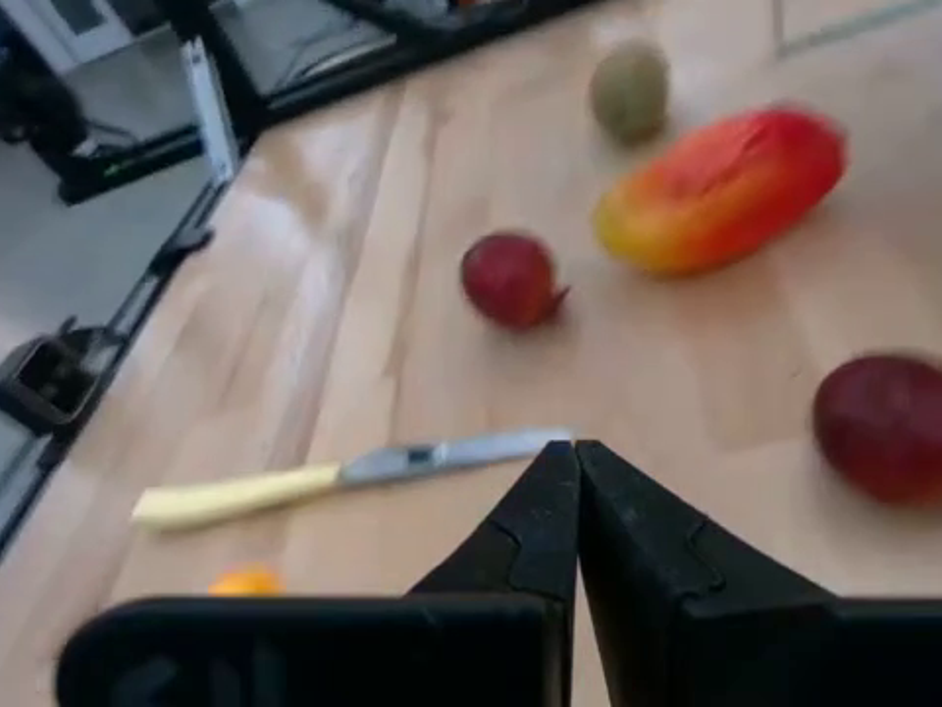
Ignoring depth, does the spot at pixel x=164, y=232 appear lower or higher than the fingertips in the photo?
Higher
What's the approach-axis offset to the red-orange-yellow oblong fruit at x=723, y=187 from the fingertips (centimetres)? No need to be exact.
20 centimetres
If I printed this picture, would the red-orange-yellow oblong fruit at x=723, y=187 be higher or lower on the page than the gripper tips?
Higher
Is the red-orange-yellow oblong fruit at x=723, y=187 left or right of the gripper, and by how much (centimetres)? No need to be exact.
Right: 9 centimetres
